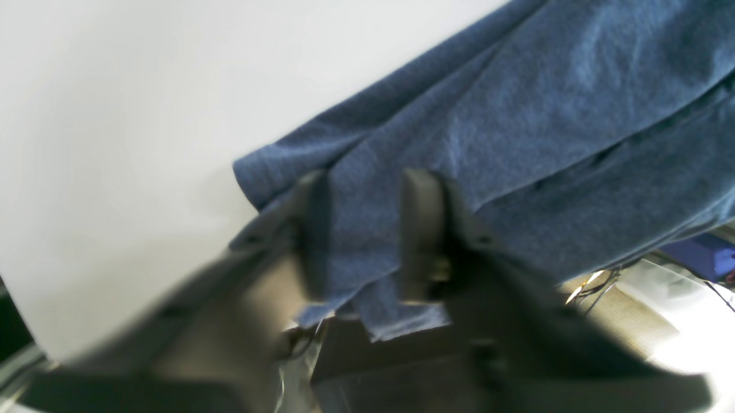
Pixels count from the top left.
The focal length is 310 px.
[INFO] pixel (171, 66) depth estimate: 19 centimeters.
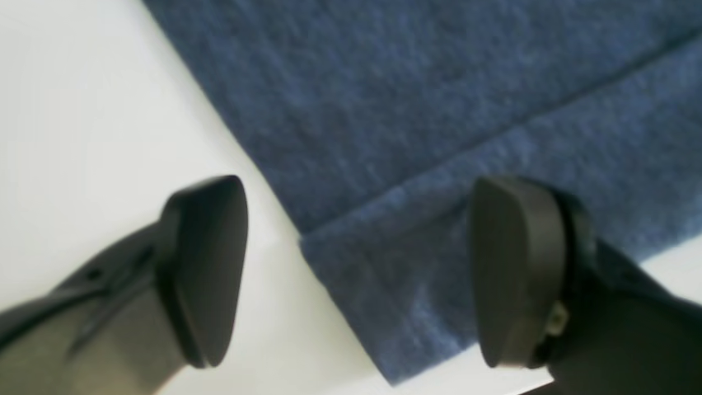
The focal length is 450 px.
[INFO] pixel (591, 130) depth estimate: 11 centimeters.
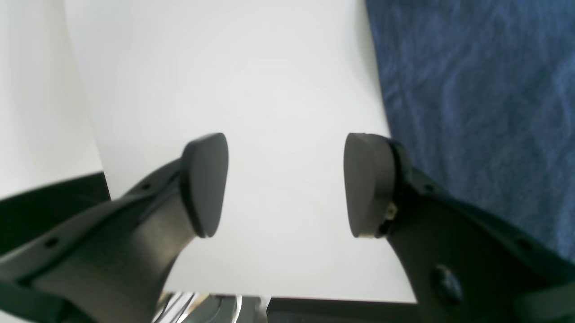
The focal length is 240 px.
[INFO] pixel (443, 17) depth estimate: 17 centimeters.
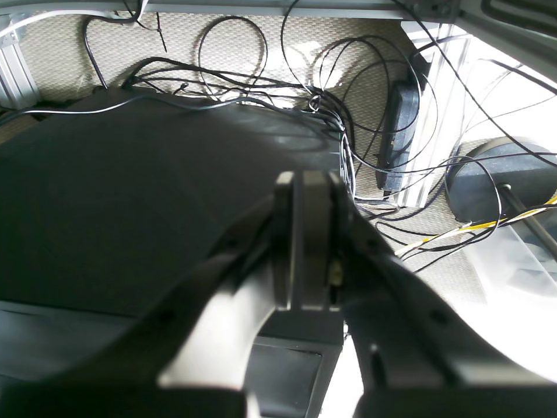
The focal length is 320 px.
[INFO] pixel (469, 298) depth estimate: 86 centimeters.
